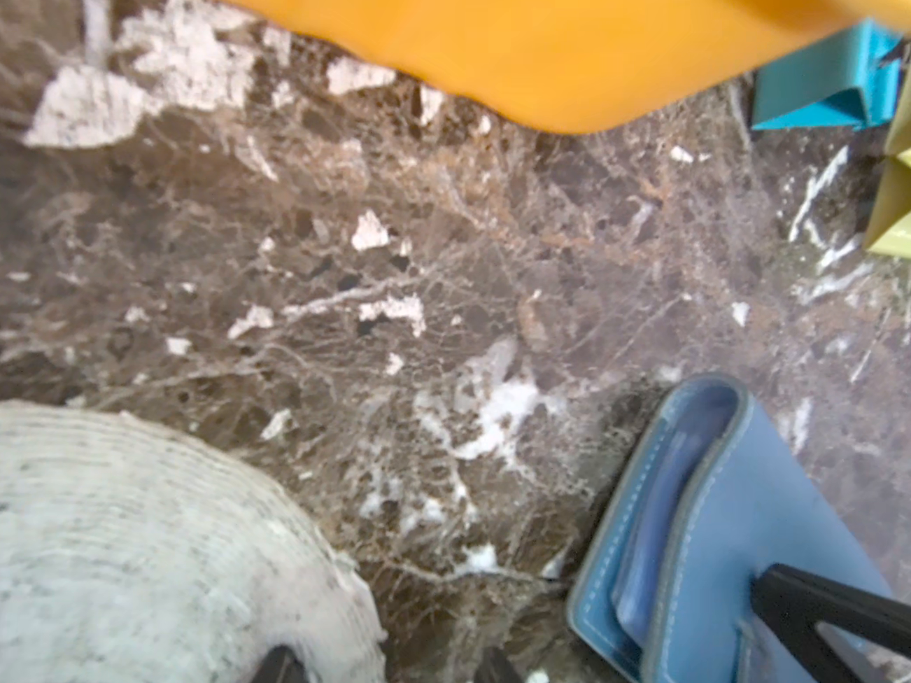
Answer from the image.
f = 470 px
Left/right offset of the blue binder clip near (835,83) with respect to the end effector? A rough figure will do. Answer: 0.12 meters to the right
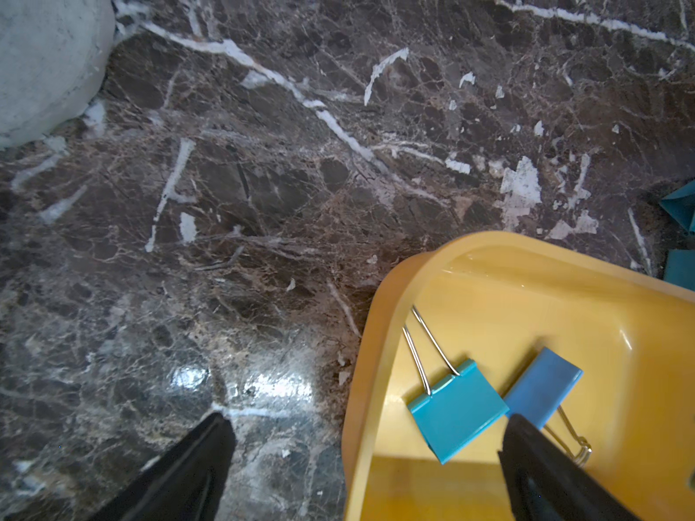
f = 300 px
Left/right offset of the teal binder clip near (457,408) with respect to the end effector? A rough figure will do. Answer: 0.05 meters to the right
